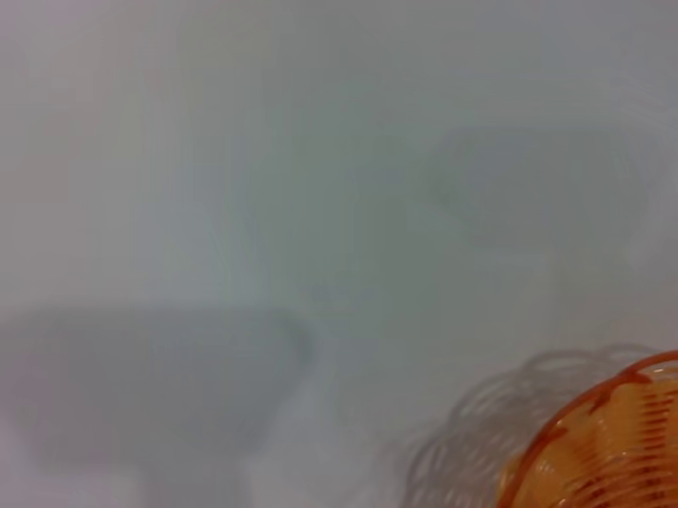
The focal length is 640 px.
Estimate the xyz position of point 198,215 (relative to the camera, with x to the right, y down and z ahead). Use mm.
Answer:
(-51, -16, 247)

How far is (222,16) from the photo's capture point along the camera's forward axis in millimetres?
282

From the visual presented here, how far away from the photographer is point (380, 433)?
0.760 ft

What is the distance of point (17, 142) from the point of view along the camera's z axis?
0.241 meters

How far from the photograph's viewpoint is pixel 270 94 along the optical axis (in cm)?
27.4

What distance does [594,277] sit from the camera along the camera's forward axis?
0.273 m

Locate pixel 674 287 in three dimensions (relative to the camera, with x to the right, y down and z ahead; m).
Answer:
(0.146, 0.013, 0.279)

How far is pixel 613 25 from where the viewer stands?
335mm

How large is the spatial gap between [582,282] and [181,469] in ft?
0.573

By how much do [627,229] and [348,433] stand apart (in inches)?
6.20

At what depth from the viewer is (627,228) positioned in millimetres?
289

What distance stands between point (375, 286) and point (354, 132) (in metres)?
0.071

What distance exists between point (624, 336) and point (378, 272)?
0.103 m

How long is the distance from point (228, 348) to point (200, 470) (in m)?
0.042

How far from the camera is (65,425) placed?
0.211 meters

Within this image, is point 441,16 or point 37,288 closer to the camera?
point 37,288

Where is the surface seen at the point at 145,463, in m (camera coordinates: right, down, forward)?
(-0.061, 0.067, 0.212)

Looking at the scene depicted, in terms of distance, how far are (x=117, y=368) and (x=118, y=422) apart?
18 mm

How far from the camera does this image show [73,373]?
8.56 inches

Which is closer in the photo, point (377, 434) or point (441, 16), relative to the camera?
point (377, 434)
